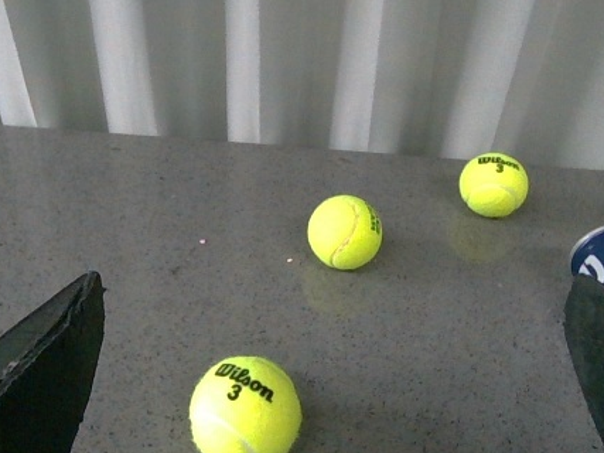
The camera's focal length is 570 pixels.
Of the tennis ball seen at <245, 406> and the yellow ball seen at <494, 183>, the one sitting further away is the yellow ball.
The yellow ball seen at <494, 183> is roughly 6.8 cm across.
